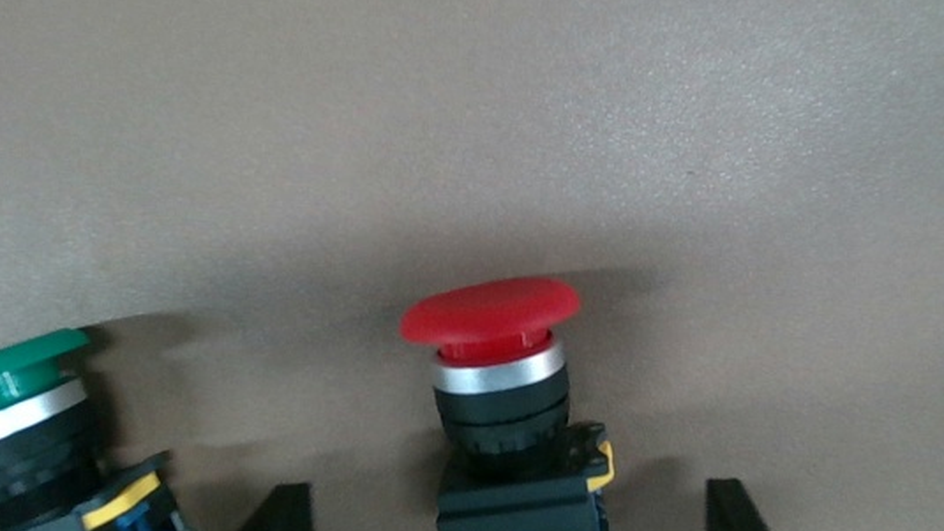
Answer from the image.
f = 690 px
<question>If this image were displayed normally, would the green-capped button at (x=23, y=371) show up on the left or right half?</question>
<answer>Left</answer>
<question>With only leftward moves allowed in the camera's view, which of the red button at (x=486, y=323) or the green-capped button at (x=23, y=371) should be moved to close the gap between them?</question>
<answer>The red button</answer>
